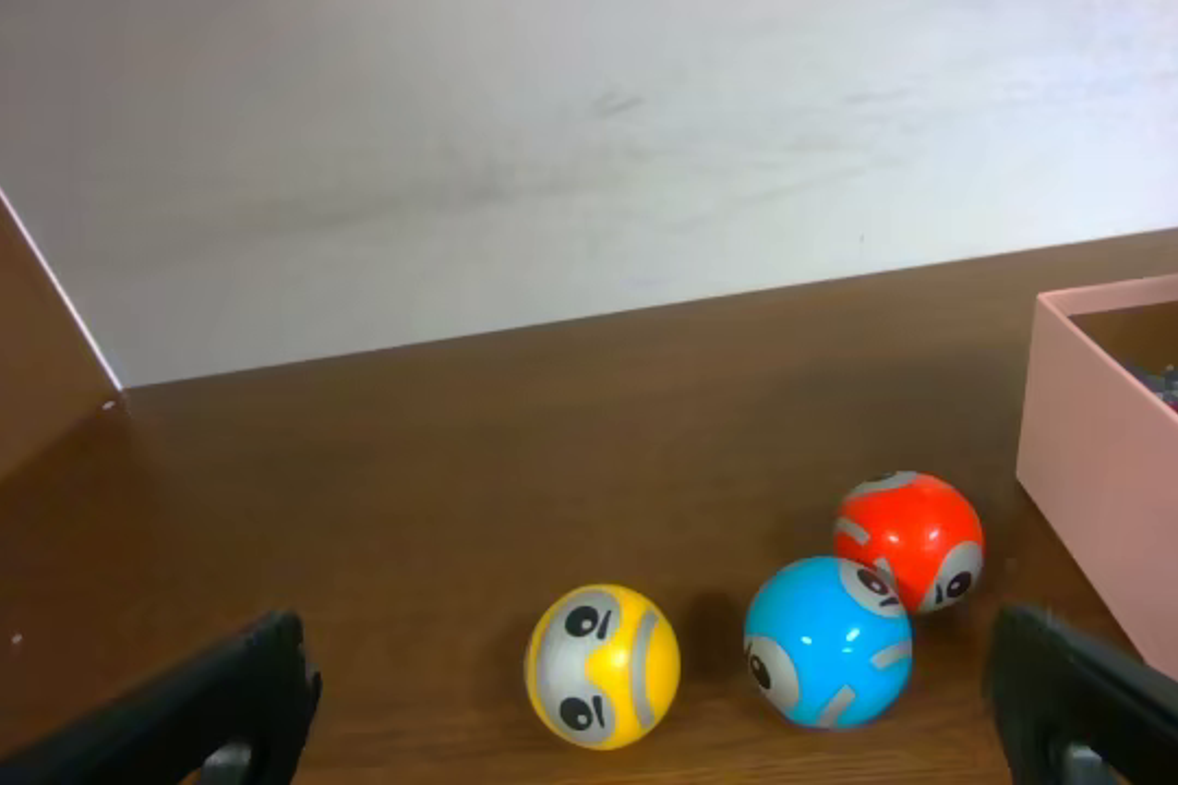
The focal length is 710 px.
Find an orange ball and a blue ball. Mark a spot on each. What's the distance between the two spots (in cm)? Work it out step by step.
Orange ball: pixel (908, 533), depth ≈ 27.2 cm
Blue ball: pixel (825, 644), depth ≈ 23.3 cm
Offset in the image plane ≈ 5.0 cm
Depth offset = 27.2 - 23.3 = 3.9 cm
Distance = √(offset in the image plane² + depth offset²) = √(5.0² + 3.9²) = 6.3 cm
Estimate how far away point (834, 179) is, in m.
0.577
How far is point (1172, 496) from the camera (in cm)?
23.7
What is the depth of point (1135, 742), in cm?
6.7
